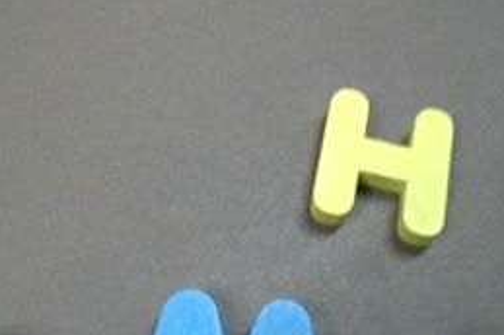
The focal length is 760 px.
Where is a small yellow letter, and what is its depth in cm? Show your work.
Pixel: (413, 172)
Endpoints: (320, 152), (449, 183)
Size in the image = √((449 − 320)² + (183 − 152)²) = 133 px
Real size ≈ 3.0 cm
Depth = focal length × real size / size in the image = 760 × 3.0 / 133 = 17.1 cm
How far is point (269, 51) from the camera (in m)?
0.191
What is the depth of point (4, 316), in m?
0.157
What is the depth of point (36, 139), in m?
0.176
